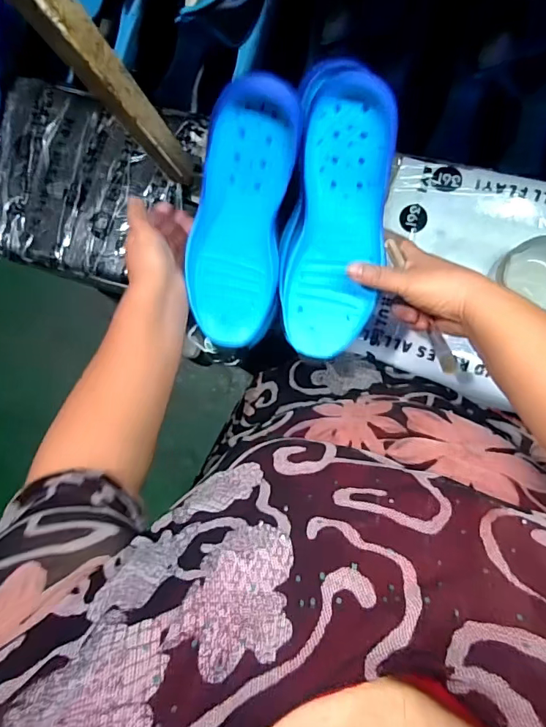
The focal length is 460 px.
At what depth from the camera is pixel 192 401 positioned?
4.327ft

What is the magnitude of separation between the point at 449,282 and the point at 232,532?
276 millimetres

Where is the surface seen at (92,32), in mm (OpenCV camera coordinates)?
(-126, -230, 318)

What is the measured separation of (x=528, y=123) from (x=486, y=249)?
0.19 m

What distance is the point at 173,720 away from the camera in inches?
6.75

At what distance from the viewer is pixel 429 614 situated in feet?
0.70

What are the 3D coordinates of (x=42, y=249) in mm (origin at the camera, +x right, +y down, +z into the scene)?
(-308, -153, 611)

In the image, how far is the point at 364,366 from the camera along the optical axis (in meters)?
0.54

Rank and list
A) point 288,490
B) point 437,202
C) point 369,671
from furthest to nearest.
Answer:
1. point 437,202
2. point 288,490
3. point 369,671

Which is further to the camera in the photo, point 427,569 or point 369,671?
point 427,569

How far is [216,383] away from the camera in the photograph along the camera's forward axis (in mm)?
1312

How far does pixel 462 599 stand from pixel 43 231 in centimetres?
62.8

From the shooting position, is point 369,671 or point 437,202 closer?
point 369,671

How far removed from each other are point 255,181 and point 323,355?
0.579ft

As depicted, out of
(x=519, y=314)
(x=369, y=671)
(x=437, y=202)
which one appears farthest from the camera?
(x=437, y=202)

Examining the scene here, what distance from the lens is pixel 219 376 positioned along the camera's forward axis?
1.31 meters

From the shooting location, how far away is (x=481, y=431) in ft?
1.32

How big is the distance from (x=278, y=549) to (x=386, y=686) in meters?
0.08

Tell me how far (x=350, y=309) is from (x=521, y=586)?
0.28 meters

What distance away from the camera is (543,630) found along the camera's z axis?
0.21m

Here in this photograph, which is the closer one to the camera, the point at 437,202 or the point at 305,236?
the point at 305,236

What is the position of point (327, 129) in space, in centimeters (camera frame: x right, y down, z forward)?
(4.7, -20.1, 39.2)

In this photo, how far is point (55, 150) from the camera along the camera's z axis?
61.0cm
